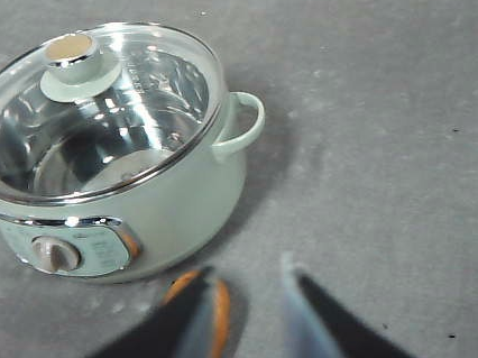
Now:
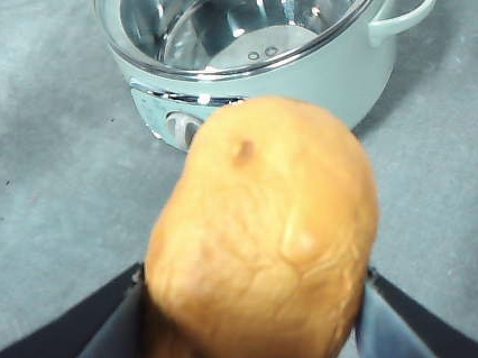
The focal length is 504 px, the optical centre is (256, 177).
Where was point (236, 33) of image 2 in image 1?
[105, 159]
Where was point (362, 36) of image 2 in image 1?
[209, 155]
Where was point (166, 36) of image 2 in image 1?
[35, 169]
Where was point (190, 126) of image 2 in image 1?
[55, 248]
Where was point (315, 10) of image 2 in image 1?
[175, 135]
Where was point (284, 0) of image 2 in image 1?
[147, 128]
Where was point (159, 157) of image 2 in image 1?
[31, 283]
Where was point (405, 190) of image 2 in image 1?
[267, 285]
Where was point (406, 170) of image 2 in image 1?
[266, 266]
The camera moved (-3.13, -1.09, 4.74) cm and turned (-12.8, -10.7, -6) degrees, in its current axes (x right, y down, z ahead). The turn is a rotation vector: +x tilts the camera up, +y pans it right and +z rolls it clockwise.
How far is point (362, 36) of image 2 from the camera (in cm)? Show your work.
Match in image 1: (209, 155)
Lens distortion: small
Corrected for the turn = (209, 155) rotated by (12.8, 10.7, 6) degrees = (312, 39)
Parallax in x = 312 - 362 = -50 px
Pixels from centre = 312 - 256 = 56 px
Depth = (focal length × move right - pixels from centre × move ahead) / parallax = (504 × (-3.13) - 56 × 4.74) / (-50) = (-1577.52 - 265.44) / (-50) = -1842.96 / (-50) = 36.9 cm
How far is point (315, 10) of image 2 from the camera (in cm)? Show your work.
Match in image 1: (175, 135)
Lens distortion: small
Corrected for the turn = (175, 135) rotated by (12.8, 10.7, 6) degrees = (280, 15)
Parallax in x = 280 - 315 = -35 px
Pixels from centre = 280 - 256 = 24 px
Depth = (focal length × move right - pixels from centre × move ahead) / parallax = (504 × (-3.13) - 24 × 4.74) / (-35) = (-1577.52 - 113.76) / (-35) = -1691.28 / (-35) = 48.3 cm
